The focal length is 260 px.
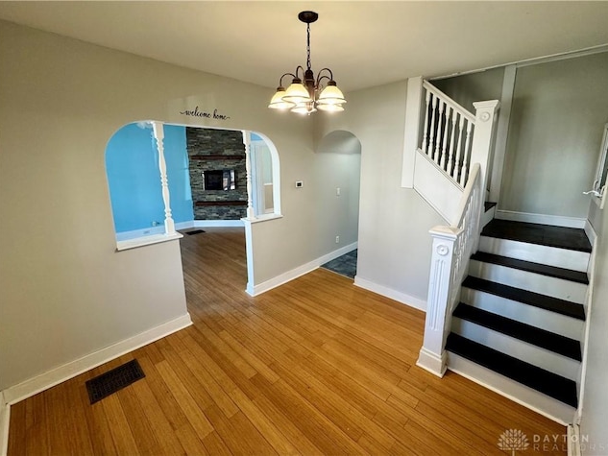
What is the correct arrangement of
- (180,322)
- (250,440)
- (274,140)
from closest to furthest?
(250,440) < (180,322) < (274,140)

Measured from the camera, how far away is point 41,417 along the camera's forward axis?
1897mm

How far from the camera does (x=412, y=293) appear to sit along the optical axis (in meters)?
3.36

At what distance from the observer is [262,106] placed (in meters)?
3.28

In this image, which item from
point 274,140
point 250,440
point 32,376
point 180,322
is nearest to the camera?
point 250,440

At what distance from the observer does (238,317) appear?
3.13 m

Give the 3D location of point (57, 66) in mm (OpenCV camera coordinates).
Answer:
(-1790, -1171, 1916)

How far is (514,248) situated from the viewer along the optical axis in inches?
103

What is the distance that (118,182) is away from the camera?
5843mm

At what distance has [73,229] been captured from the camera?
83.4 inches

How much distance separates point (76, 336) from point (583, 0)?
13.8ft

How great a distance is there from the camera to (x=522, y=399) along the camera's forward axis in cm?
200

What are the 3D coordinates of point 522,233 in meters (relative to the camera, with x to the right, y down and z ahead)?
(2.28, 0.06, 2.77)

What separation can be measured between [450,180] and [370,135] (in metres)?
1.15

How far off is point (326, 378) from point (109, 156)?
6.13 metres

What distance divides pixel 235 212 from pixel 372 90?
5.22m

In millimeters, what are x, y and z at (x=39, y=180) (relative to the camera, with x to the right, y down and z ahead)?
(-1929, -351, 1930)

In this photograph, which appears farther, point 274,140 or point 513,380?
point 274,140

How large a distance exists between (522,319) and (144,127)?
24.3 feet

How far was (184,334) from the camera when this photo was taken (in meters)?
2.81

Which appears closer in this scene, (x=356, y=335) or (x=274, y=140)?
(x=356, y=335)

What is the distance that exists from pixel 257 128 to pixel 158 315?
2.39 m

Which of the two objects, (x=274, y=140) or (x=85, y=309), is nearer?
(x=85, y=309)
